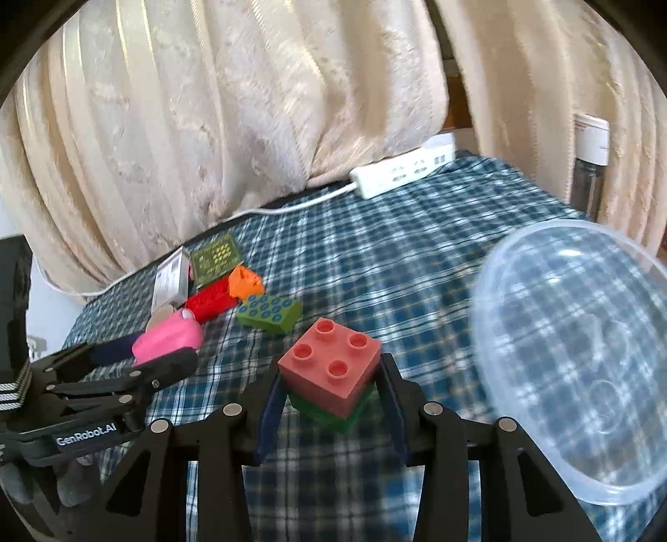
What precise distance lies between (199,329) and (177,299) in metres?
0.177

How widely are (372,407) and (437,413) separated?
80 millimetres

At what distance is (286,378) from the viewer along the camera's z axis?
0.346 feet

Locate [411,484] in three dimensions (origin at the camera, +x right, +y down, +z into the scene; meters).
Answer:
(0.040, 0.101, 0.104)

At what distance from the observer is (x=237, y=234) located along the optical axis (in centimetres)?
42.4

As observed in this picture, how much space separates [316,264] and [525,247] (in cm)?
20.8

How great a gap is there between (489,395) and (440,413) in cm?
7.7

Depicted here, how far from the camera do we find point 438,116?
29.9 cm

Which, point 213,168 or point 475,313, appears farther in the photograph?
point 213,168

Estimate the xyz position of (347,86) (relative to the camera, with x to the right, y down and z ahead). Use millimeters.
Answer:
(20, -357, 336)

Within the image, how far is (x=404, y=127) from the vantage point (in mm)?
291

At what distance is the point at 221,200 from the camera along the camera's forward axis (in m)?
0.449

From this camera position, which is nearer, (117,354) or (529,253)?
(117,354)

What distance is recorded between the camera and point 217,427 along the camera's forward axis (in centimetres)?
6.5

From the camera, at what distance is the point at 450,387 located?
0.138m

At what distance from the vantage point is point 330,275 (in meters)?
0.255
